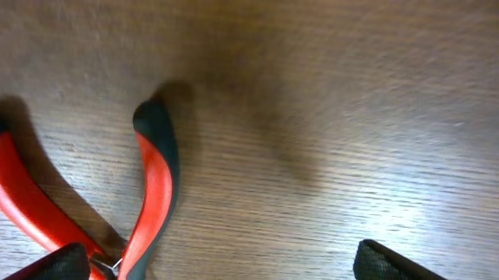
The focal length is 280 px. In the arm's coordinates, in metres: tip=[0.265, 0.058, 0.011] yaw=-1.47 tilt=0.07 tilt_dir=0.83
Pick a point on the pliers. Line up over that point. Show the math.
Pliers: pixel (19, 198)
Spot straight below the gripper: (224, 217)
Offset right in the image ≈ -0.075 m
Offset up in the image ≈ 0.014 m
Image right, in the arm's axes = (cos(yaw), sin(yaw)) = (cos(-1.47), sin(-1.47)) = (0.101, -0.995)
Image up, in the arm's axes = (-sin(yaw), cos(yaw)) = (0.995, 0.101)
Move = offset right × image right + offset up × image up = -0.075 × (0.101, -0.995) + 0.014 × (0.995, 0.101) = (0.006, 0.076) m
Goal = tip + move = (0.265, 0.058) + (0.006, 0.076) = (0.271, 0.134) m
Length of the move = √(0.006² + 0.076²) = 0.076 m
Lined up before the move (within 0.02 m)? 0.076 ≥ 0.02, so no
